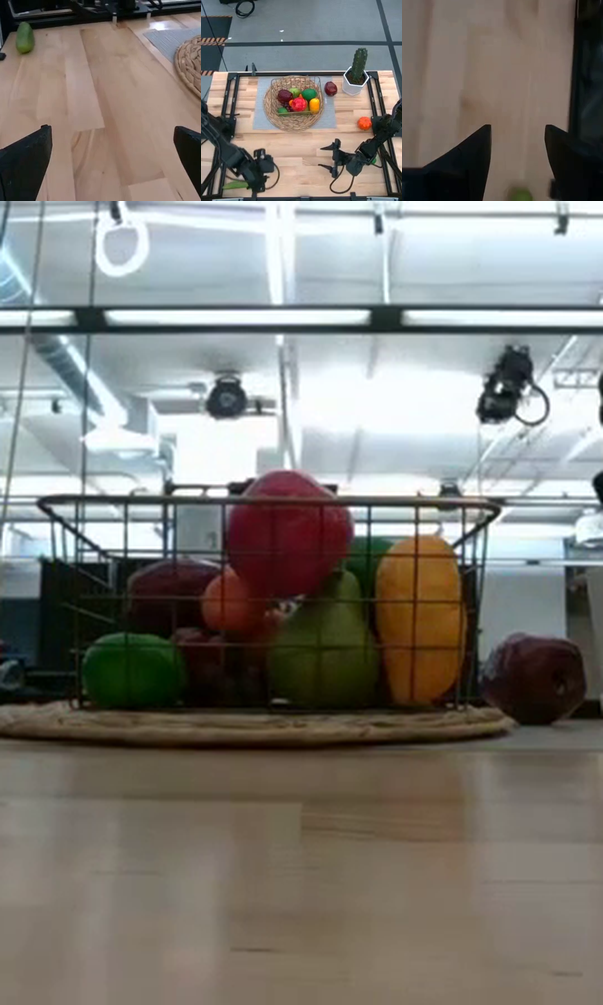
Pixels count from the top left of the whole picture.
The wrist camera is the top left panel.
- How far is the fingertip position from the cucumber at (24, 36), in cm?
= 39.7
